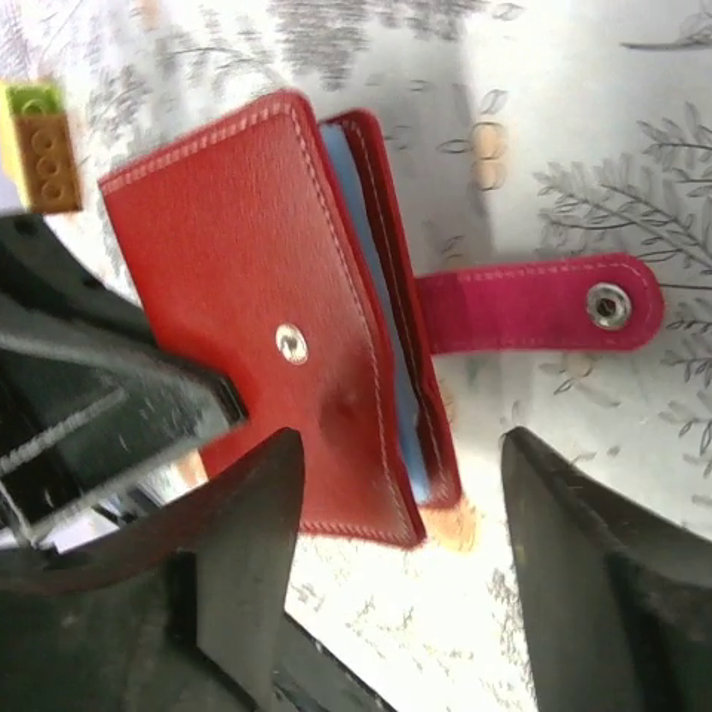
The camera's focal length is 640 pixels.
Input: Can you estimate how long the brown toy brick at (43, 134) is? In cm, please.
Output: Around 6.2cm, longest side.
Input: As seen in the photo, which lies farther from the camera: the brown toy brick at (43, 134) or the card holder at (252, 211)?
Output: The brown toy brick is further away.
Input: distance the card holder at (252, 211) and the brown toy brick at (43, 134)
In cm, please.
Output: They're about 35.2cm apart.
